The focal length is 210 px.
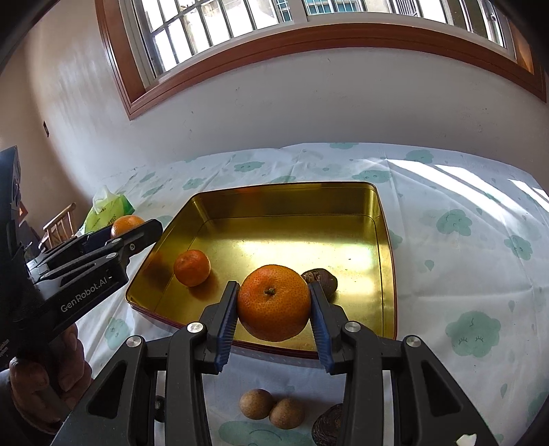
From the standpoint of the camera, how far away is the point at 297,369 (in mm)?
140

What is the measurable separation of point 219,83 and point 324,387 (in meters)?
0.699

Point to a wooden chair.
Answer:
[58, 223]

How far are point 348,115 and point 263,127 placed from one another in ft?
0.802

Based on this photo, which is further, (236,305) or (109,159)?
(109,159)

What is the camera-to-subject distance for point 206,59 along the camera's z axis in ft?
1.421

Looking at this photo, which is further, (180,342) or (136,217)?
(136,217)

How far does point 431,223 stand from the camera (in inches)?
8.03

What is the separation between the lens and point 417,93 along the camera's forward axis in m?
0.331

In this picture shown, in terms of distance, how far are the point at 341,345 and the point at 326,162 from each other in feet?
1.124

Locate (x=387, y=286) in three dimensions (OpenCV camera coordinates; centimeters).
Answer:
(8.9, 4.1, 14.3)

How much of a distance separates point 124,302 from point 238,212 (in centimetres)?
20.8

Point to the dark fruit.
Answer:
(324,278)

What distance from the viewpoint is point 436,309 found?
136 mm

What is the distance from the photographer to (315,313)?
3.57 inches

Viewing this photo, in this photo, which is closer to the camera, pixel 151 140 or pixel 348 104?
pixel 348 104

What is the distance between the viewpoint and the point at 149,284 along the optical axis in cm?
20.2

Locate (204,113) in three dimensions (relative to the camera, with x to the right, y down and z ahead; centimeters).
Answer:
(-22.4, -39.4, 58.2)

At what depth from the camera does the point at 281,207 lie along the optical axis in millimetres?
265
